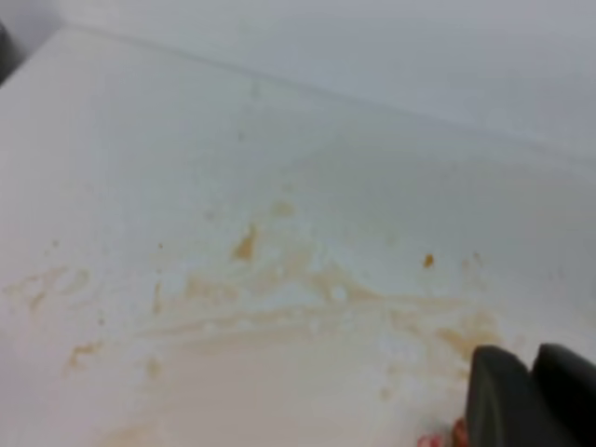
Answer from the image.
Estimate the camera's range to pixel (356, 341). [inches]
14.7
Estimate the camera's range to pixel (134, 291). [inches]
16.2
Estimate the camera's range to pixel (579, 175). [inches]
16.6
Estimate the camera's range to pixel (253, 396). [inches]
14.2
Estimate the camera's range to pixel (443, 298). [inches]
15.2
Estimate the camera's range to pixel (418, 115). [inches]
18.2
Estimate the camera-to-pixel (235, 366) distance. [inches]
14.7
